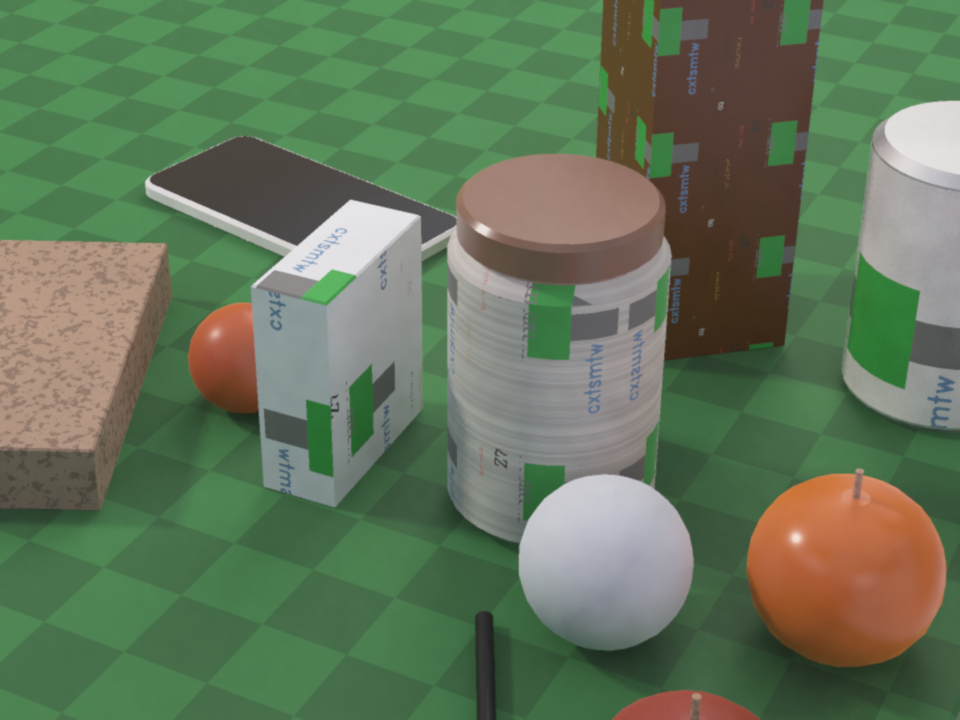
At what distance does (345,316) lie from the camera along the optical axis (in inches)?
25.23

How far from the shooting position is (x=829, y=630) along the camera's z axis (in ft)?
1.878

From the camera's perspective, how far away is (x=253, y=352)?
69.7 centimetres

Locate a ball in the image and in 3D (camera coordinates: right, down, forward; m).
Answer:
(605, 562), at (0.039, 0.063, 0.573)

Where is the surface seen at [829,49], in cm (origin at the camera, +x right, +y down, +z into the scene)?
(19.6, -17.4, 103.8)

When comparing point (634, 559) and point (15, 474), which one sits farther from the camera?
point (15, 474)

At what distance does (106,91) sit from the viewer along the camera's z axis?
0.981 metres

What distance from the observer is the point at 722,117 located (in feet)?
2.309

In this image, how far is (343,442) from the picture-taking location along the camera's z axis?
2.179ft

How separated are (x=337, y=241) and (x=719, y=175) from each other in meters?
0.157

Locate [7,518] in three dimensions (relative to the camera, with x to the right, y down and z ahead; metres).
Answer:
(-0.170, 0.057, 0.665)

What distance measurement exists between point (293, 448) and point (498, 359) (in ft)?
0.319

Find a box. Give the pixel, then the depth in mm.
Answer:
[339, 350], 643 mm

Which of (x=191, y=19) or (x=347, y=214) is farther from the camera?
(x=191, y=19)

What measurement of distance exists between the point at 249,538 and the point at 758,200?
24.0 centimetres

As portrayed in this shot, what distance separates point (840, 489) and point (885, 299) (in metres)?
0.134

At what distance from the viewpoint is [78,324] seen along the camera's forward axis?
72.7 cm

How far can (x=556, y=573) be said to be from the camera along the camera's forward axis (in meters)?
0.578

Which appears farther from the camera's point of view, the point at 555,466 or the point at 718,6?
the point at 718,6
